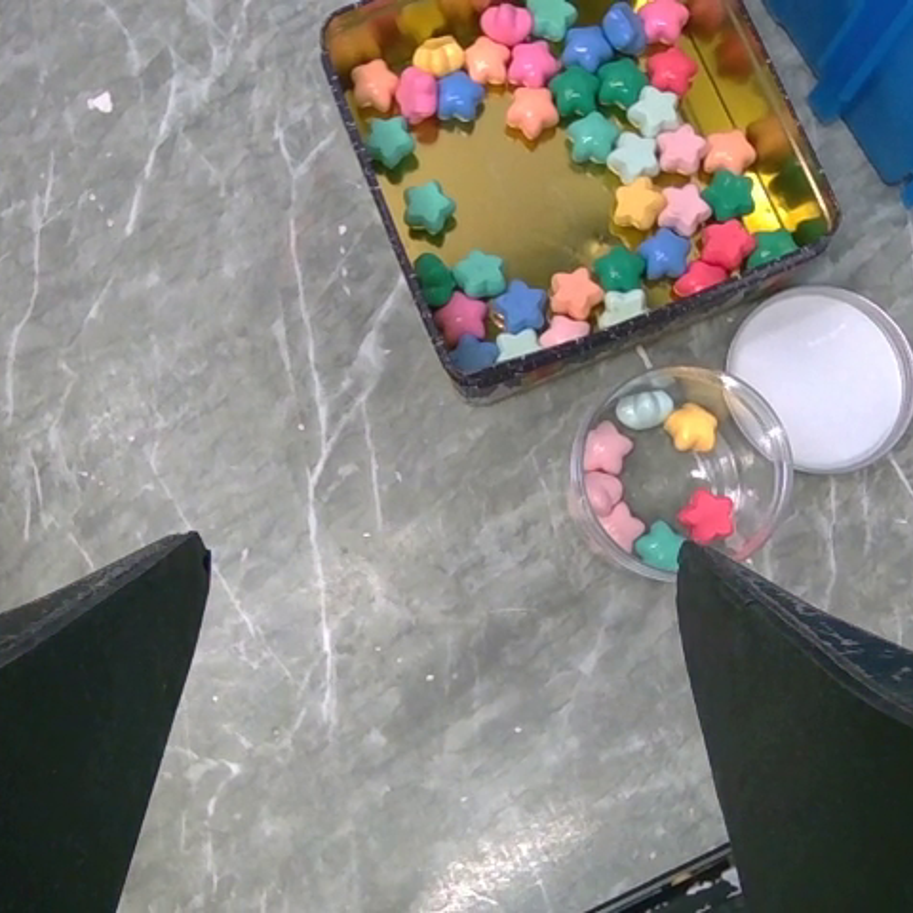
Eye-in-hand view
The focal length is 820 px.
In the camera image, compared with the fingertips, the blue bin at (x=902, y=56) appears higher.
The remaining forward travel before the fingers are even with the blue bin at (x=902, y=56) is 25.2 cm.
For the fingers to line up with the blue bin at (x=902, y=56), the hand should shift 17.6 cm to the right.
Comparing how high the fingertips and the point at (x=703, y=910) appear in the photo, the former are higher.
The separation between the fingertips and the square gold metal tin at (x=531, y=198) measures 27.4 cm.
